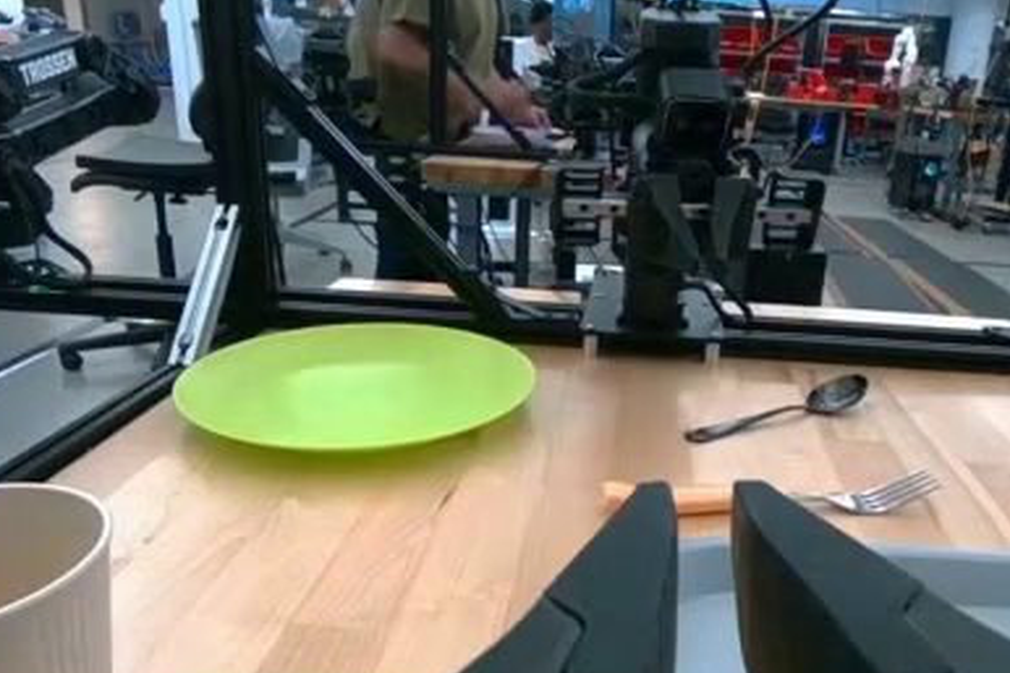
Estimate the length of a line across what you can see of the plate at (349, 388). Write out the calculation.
True span ≈ 24.1 cm
Edge pixels: (176, 388), (532, 388)
Apparent span = 532 - 176 = 356 px
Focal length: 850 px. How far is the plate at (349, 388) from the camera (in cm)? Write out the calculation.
Distance from the camera = focal length · true span / apparent span = 850 · 24.1 / 356 = 57.5 cm
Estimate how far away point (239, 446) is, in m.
0.545
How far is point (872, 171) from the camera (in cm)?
546.5
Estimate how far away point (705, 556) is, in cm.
41.5
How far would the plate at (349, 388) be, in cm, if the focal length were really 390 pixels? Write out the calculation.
Distance from the camera = focal length · true span / apparent span = 390 · 24.1 / 356 = 26.4 cm
